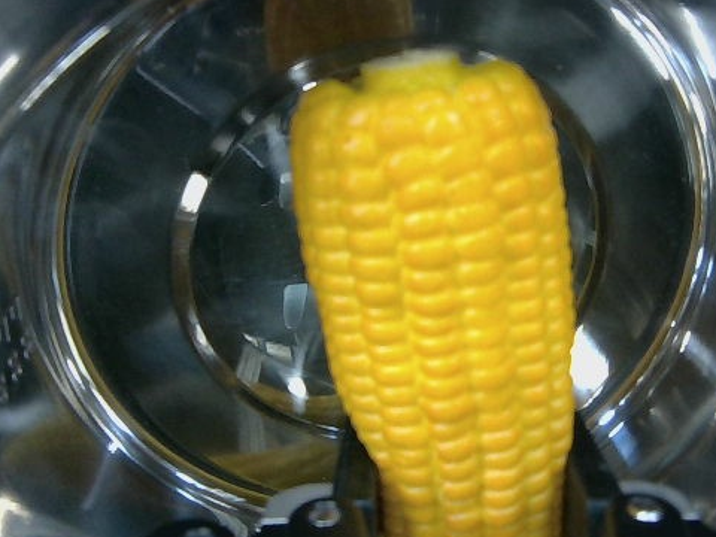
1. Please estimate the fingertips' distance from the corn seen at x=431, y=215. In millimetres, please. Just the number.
78
